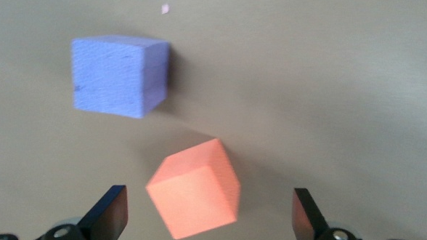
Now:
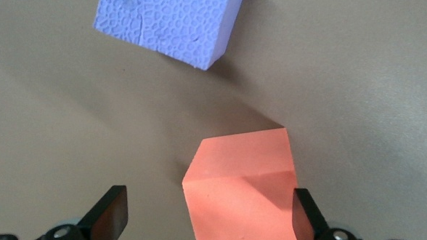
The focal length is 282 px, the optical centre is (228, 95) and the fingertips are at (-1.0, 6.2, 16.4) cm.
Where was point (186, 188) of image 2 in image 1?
[152, 189]
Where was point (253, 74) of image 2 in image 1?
[189, 107]
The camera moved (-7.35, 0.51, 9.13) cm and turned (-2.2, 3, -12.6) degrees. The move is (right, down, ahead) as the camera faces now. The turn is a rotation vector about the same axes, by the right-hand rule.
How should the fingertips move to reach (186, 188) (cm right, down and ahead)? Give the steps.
In image 1: (152, 189)
Lens distortion: small
Corrected for the turn = (152, 189) rotated by (2.2, -3, 12.6) degrees = (119, 158)
Shift in x = 119 − 186 = -67 px
Pixels from centre = 119 − 228 = -109 px
Depth = (focal length × move right − pixels from centre × move ahead) / shift = (282 × (-7.35) − (-109) × 9.13) / (-67) = (-2072.7 − (-995.17)) / (-67) = -1077.53 / (-67) = 16.1 cm
Right of the camera = (x − centre x) × depth / focal length = (186 − 228) × 16.1 / 282 = -2.4 cm
Down from the camera = (y − centre y) × depth / focal length = (188 − 95) × 16.1 / 282 = 5.3 cm
From the fingertips = (right, down, depth) − fingertips = (-2.4, 5.3, 16.1) − (-1.0, 6.2, 16.4) = (-1.4, -0.9, -0.3) cm
Is that point where the fingertips would close? yes
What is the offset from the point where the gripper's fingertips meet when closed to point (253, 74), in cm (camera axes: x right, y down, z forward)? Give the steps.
In image 1: (189, 107)
Lens distortion: small
Corrected for the turn = (189, 107) rotated by (2.2, -3, 12.6) degrees = (173, 86)
Shift in x = 173 − 253 = -80 px
Pixels from centre = 173 − 228 = -55 px
Depth = (focal length × move right − pixels from centre × move ahead) / shift = (282 × (-7.35) − (-55) × 9.13) / (-80) = (-2072.7 − (-502.15)) / (-80) = -1570.55 / (-80) = 19.6 cm
Right of the camera = (x − centre x) × depth / focal length = (253 − 228) × 19.6 / 282 = 1.7 cm
Down from the camera = (y − centre y) × depth / focal length = (74 − 95) × 19.6 / 282 = -1.5 cm
From the fingertips = (right, down, depth) − fingertips = (1.7, -1.5, 19.6) − (-1.0, 6.2, 16.4) = (2.7, -7.7, 3.2) cm
Is that point where the fingertips would close? no
